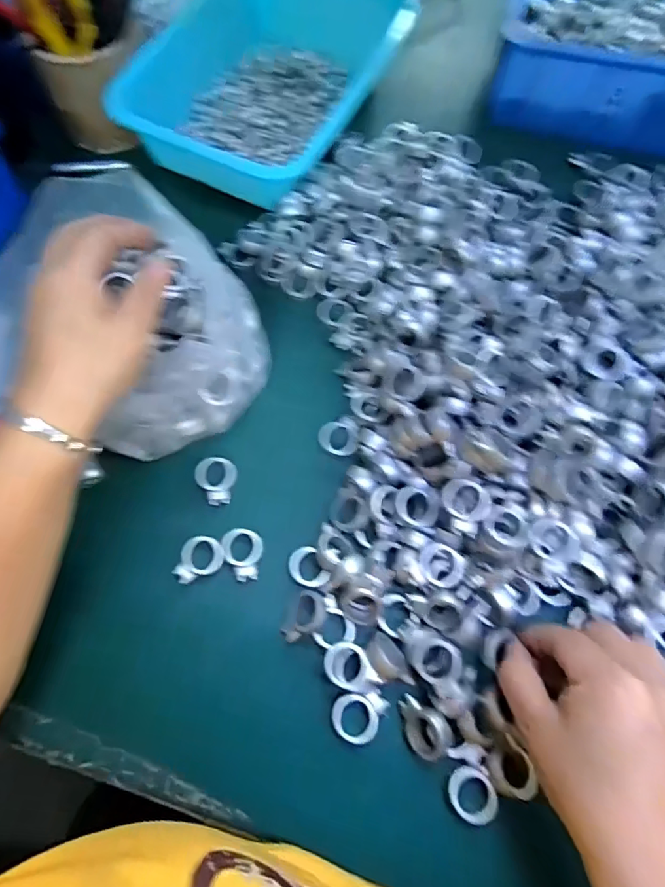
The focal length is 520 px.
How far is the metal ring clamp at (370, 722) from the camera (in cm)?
31.7
